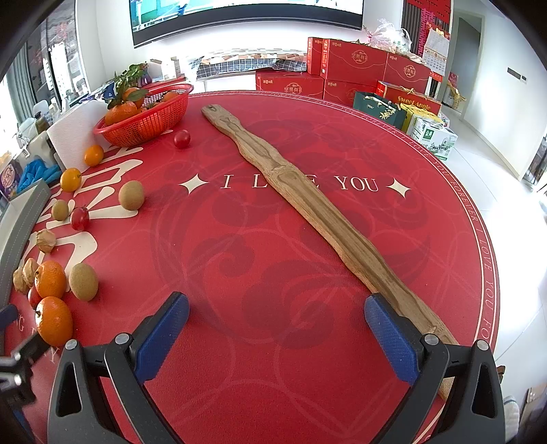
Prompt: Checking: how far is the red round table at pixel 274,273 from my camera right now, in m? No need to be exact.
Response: Depth: 0.12 meters.

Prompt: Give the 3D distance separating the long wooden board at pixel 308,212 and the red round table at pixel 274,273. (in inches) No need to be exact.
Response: Approximately 2 inches.

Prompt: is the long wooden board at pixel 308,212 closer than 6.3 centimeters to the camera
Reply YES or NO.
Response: NO.

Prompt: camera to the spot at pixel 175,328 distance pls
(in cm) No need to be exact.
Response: Depth: 9 centimeters.

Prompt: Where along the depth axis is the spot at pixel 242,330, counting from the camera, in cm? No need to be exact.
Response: The depth is 10 centimeters.

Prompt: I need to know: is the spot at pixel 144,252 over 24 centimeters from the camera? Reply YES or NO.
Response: NO.

